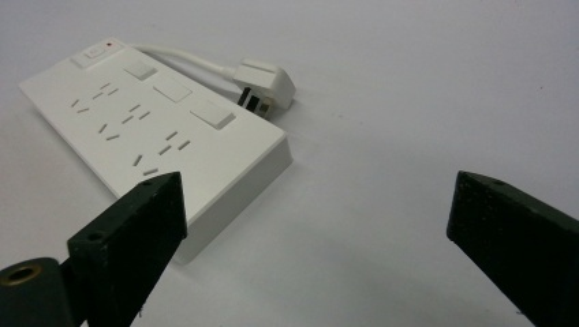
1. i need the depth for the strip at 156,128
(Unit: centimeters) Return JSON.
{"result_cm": 18.0}
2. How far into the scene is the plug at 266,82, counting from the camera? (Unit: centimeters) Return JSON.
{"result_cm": 18.5}
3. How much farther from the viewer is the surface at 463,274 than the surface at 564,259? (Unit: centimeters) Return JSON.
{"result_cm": 7.1}
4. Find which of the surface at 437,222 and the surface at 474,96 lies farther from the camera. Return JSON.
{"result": "surface at 474,96"}
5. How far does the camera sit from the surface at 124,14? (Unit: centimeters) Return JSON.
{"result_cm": 35.2}
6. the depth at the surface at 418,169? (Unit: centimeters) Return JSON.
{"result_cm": 17.0}
